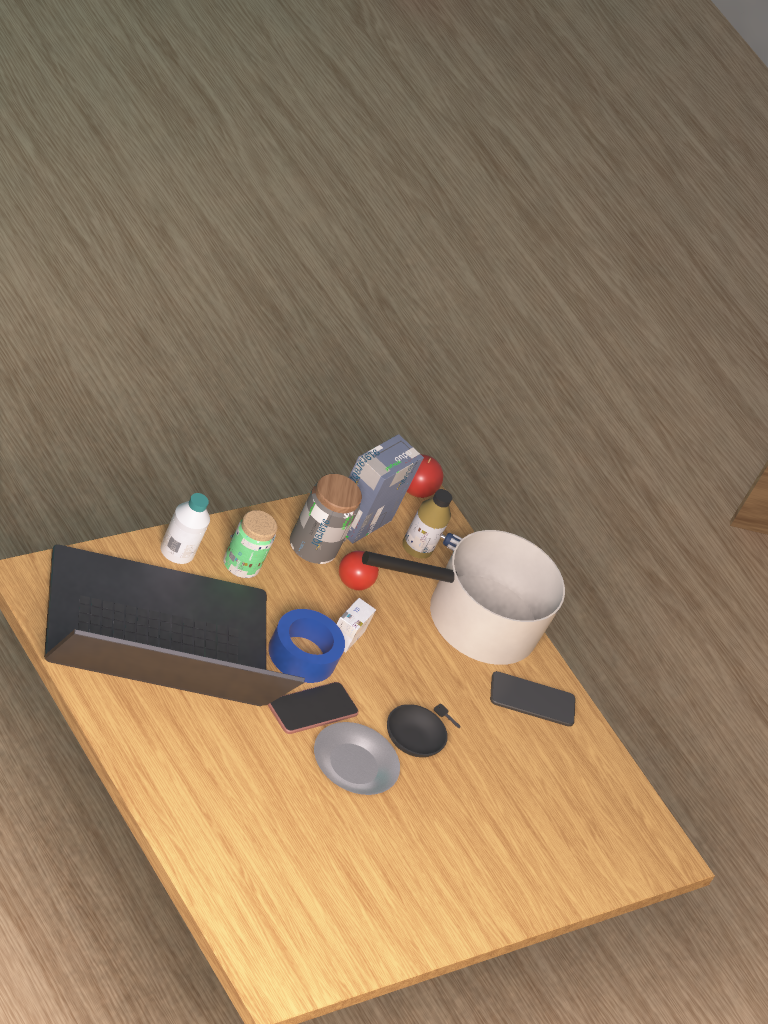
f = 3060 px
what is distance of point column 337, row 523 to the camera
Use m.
5.02 metres
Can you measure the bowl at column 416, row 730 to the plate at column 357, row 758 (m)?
0.13 metres
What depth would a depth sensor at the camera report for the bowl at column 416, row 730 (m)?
4.91 metres
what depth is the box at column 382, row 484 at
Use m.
5.06 metres
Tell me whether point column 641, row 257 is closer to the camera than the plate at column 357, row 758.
Nope
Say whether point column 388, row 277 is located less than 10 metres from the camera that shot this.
Yep
